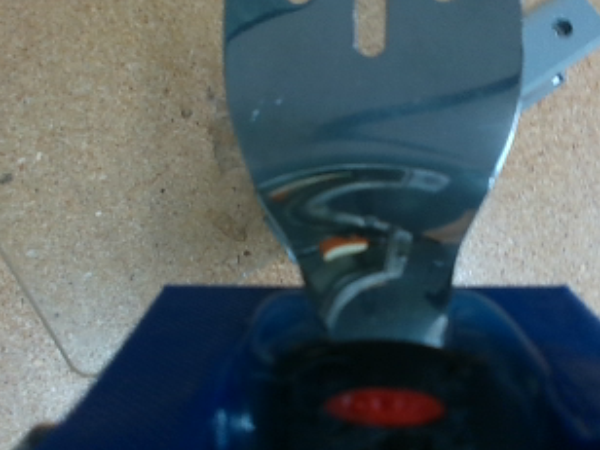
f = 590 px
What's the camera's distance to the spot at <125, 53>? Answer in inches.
9.8 inches
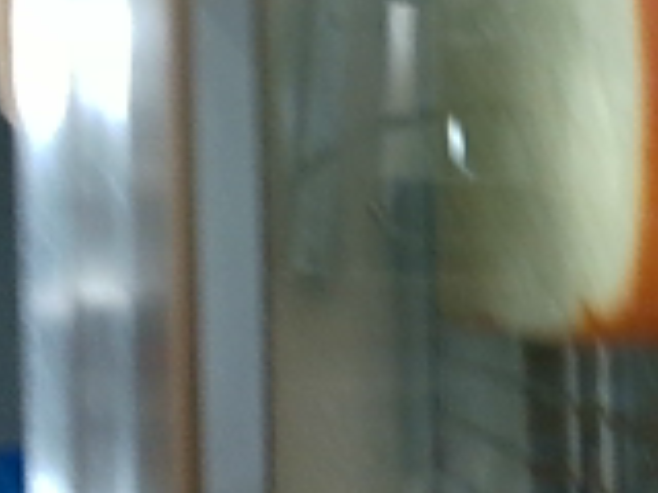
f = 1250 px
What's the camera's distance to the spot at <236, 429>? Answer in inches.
8.4 inches
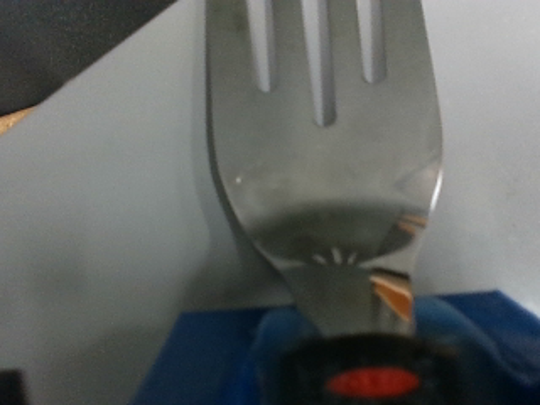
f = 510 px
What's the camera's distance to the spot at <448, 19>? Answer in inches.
4.2 inches
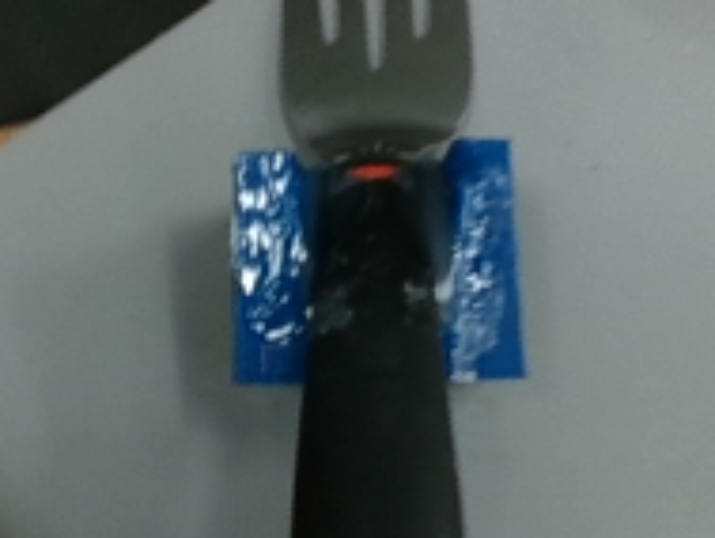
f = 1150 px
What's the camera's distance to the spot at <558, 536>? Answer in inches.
8.6 inches
